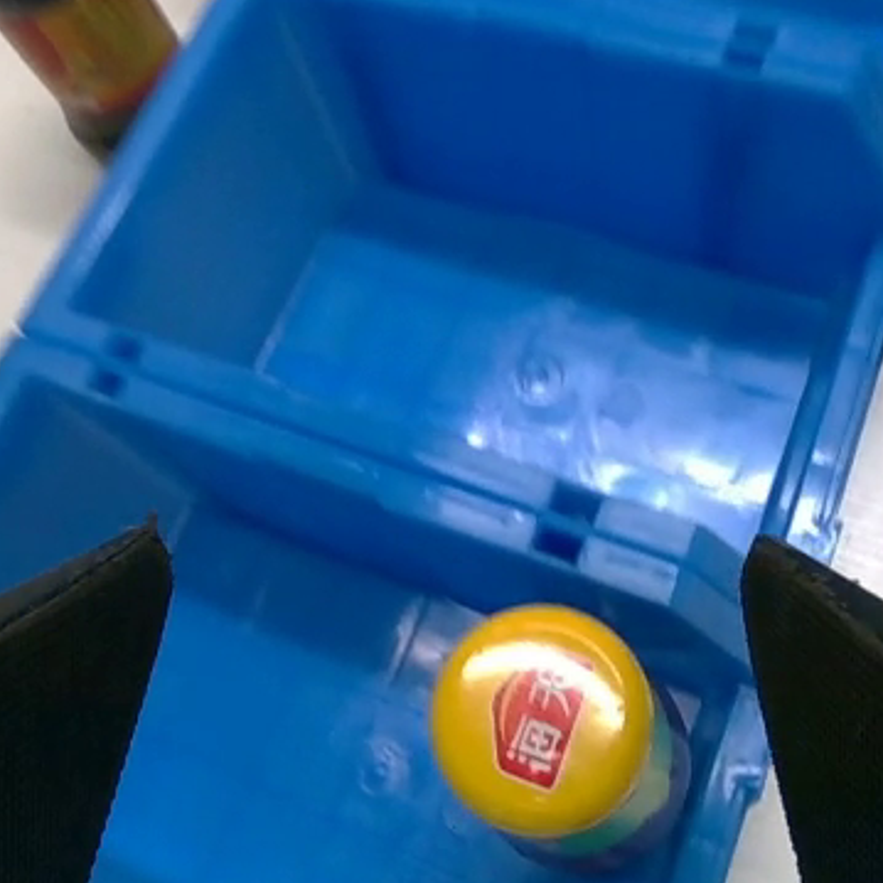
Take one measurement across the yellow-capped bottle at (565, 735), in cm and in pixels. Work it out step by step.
Real span: about 3.1 cm
Endpoints: (484, 817), (637, 664)
Span in pixels = sqrt((637 - 484)^2 + (817 - 664)^2) = 216 px
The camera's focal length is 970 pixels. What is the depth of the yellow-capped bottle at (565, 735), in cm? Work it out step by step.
Distance = focal length * real span / span in pixels = 970 * 3.1 / 216 = 13.9 cm
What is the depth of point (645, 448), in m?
0.35
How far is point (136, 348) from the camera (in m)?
0.27
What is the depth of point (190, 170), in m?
0.31
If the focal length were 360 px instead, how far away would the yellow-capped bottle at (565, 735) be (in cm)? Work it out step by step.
Distance = focal length * real span / span in pixels = 360 * 3.1 / 216 = 5.2 cm
